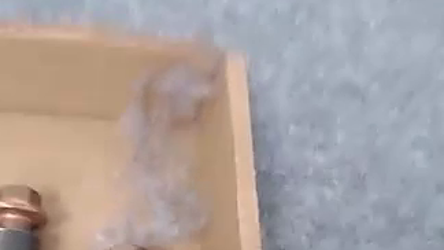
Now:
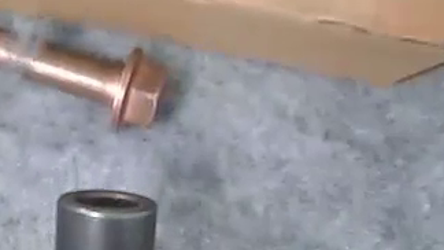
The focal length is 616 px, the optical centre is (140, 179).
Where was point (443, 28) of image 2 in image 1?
out of view
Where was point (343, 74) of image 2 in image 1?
out of view
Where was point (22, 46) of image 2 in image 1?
out of view
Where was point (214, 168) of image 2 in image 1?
out of view
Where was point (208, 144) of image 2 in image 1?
out of view
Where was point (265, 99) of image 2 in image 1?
out of view
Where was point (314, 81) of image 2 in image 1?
out of view
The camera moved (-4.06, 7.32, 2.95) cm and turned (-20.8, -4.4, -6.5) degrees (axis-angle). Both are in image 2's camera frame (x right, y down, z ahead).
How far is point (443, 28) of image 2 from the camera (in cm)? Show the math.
In image 1: out of view, so can't triangulate
Estimated depth ≈ 13.4 cm
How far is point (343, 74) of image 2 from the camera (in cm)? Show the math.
In image 1: out of view, so can't triangulate
Estimated depth ≈ 15.7 cm
